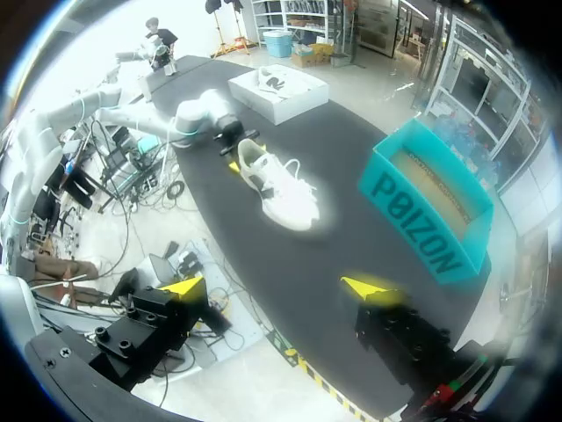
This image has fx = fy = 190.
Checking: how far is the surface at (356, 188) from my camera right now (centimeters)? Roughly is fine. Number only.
50
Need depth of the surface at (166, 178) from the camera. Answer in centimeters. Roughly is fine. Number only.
163
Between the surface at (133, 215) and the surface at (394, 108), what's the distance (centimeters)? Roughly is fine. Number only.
342
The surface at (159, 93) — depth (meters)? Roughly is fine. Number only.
1.06
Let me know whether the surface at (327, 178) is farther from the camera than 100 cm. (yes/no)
no
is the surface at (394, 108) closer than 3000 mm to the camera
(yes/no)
yes
